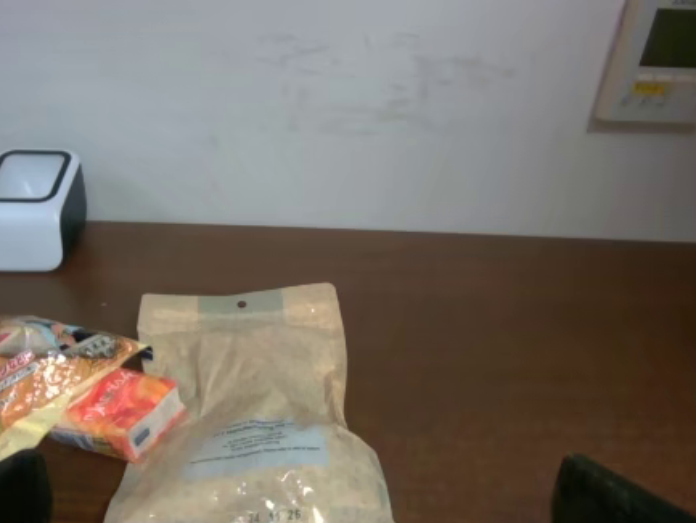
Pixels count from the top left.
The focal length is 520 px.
- how far till the fingertips are even with the packet located at x=119, y=417
(Unit: cm) Round it.
= 17
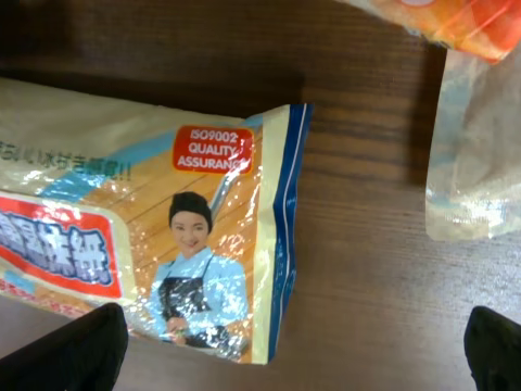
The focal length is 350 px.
- how far till the fingertips are even with the packet located at x=122, y=199
(Unit: cm) Round it.
= 5
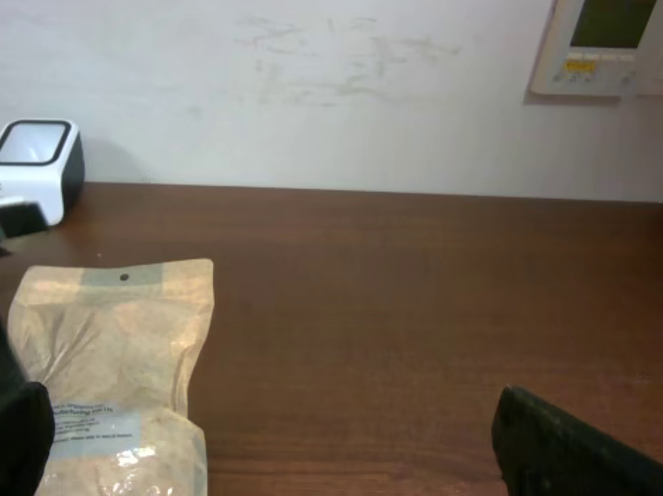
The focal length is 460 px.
- how far till the fingertips are even with the beige pouch located at x=107, y=324
(Unit: cm) Round it.
= 21
